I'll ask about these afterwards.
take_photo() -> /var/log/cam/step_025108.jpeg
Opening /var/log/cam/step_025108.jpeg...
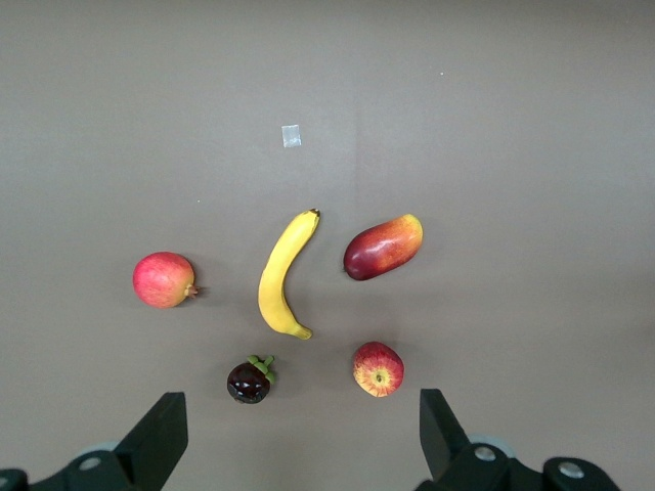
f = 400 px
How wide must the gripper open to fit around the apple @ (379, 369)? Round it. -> That'd be about 3 inches.
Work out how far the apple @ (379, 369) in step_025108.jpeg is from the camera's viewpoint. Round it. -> Somewhere near 21 inches.
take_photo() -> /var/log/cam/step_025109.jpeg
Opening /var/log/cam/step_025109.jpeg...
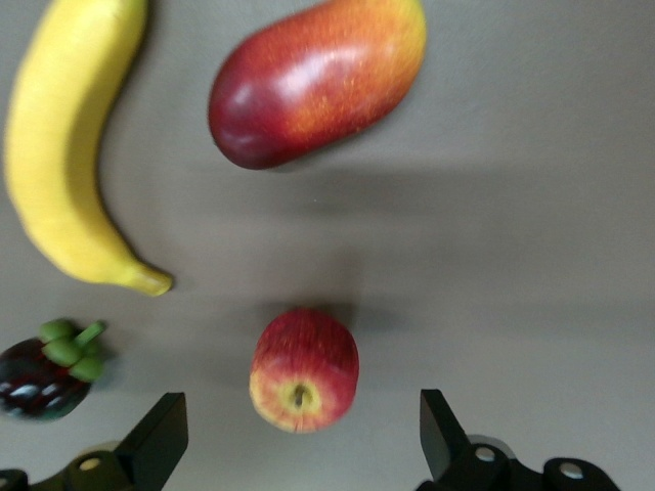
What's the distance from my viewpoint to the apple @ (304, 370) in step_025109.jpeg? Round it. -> That's 9 inches.
